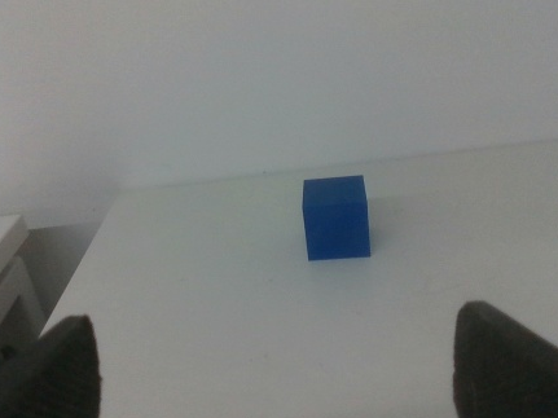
(1) Please estimate how far the blue cube at (337, 218) lies from pixel (242, 99). A rough figure will do.
Solution: approx. 9 inches
(2) does pixel (55, 110) sit closer to the lens than the blue cube at (337, 218) does
True or false?
Solution: false
(3) Estimate the distance from the camera to pixel (461, 166). A rough figure will do.
Solution: approx. 24 inches
(4) Quick one: depth of pixel (242, 99)? A rough figure will do.
Solution: approx. 25 inches
(5) Which sits closer to the camera, pixel (475, 391) or pixel (190, 308), in this frame?
Solution: pixel (475, 391)
(6) From pixel (475, 391), how far is pixel (461, 166)? A rough figure will do.
Solution: approx. 21 inches
(7) Pixel (294, 47): more than 50 inches from the lens or not? True or false?
Solution: false
